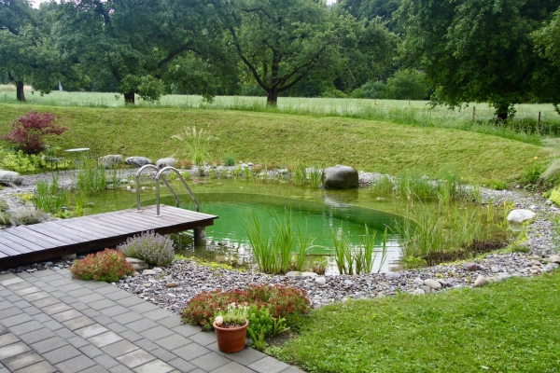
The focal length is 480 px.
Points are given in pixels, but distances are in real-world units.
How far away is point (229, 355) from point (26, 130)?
13.0 m

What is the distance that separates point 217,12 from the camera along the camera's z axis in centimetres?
2025

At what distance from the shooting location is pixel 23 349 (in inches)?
131

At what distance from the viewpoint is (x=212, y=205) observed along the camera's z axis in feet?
31.9

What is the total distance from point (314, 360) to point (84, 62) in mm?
17641

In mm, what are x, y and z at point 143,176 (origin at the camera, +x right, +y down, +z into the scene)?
(-3788, -272, 13375)

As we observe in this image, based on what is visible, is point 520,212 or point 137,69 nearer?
point 520,212

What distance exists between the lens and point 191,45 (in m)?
20.6

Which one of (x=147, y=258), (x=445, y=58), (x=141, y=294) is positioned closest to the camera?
(x=141, y=294)

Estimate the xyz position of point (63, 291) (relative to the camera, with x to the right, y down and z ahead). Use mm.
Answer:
(-2007, 971, 4465)

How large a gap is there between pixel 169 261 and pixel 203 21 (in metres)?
16.5

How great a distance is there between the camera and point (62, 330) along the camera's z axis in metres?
3.61

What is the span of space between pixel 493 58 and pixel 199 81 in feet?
36.3

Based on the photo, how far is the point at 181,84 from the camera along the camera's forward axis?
2016 centimetres

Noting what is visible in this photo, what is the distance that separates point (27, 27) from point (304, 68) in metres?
11.8

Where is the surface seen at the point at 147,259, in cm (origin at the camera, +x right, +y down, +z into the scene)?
(-148, 82, 538)

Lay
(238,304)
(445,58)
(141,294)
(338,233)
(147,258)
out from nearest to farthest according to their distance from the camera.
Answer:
(238,304), (141,294), (147,258), (338,233), (445,58)

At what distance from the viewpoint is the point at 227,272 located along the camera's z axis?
525 centimetres

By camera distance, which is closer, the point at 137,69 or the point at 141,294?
the point at 141,294

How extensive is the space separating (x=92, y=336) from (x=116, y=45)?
54.9 feet

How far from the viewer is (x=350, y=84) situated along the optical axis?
140 feet

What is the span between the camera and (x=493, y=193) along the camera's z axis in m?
10.2

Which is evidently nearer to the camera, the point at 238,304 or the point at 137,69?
the point at 238,304
